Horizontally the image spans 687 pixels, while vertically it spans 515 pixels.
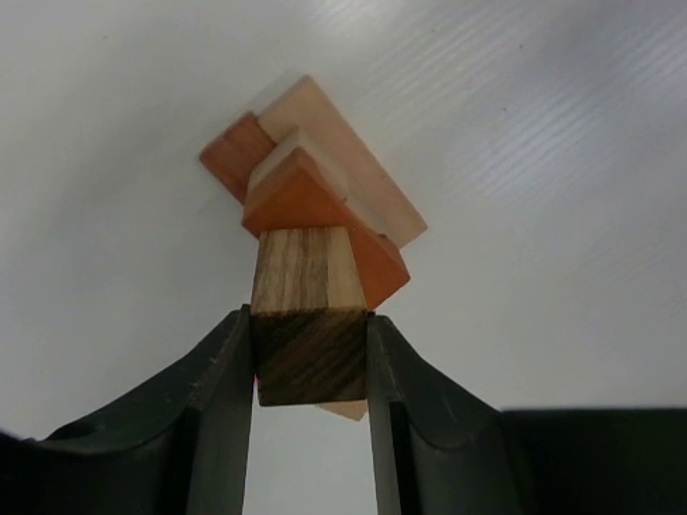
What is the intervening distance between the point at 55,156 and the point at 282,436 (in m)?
0.20

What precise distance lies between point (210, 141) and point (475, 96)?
122 millimetres

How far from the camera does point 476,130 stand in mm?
258

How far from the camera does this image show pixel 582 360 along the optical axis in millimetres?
322

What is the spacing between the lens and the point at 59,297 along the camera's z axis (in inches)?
10.79

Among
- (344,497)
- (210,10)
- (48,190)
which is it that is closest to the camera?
(210,10)

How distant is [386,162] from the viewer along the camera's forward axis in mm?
261

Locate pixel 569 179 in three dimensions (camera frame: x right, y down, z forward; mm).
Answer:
(112, -39, 273)

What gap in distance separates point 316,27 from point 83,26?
96mm

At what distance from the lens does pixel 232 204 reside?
26.2cm

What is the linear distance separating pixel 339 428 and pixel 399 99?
192 mm

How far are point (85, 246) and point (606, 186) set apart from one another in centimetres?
25.9

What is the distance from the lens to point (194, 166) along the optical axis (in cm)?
25.3

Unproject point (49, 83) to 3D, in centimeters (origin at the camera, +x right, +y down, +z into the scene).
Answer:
(-12.5, -7.4, 23.2)

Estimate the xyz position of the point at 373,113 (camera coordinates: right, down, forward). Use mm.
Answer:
(14, -66, 250)

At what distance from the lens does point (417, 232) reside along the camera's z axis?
0.865 ft

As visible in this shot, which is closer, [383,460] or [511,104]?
[383,460]

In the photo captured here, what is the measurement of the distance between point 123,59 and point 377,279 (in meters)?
0.14

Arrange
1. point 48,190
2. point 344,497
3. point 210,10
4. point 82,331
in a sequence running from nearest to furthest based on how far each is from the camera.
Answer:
point 210,10 < point 48,190 < point 82,331 < point 344,497

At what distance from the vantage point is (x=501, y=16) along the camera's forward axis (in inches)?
9.36

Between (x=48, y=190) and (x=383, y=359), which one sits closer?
(x=383, y=359)

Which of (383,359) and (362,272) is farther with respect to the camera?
(362,272)

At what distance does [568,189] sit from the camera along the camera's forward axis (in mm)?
275
